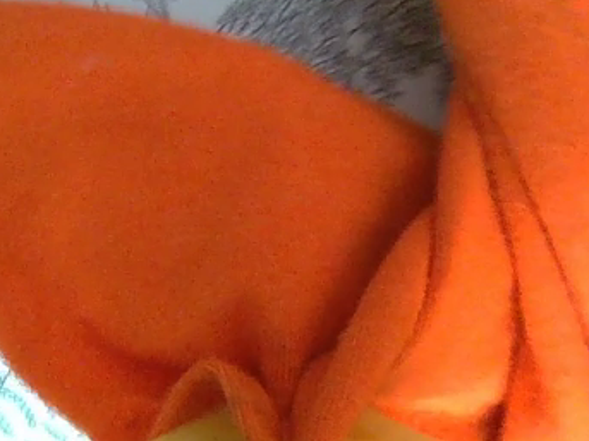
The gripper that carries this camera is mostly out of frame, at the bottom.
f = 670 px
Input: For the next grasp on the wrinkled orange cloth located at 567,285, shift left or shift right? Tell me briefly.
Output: Right, no doubt.
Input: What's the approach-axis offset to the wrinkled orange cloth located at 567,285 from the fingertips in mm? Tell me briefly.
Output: 34 mm from the fingertips.
